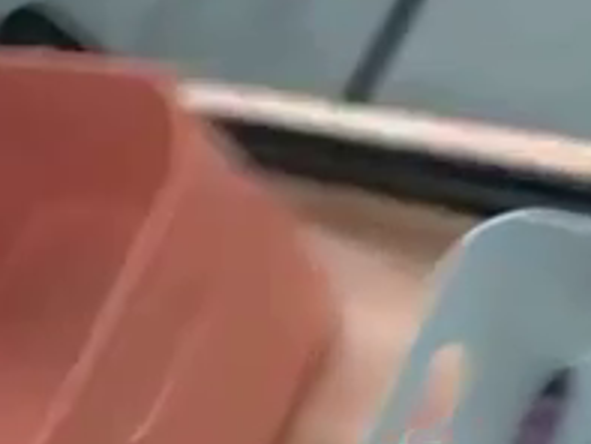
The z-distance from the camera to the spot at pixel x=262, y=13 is 207.4cm.
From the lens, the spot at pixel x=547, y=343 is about 32.3cm away.
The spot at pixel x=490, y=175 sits 39.1cm from the camera.
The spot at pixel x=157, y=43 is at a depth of 224.6cm.
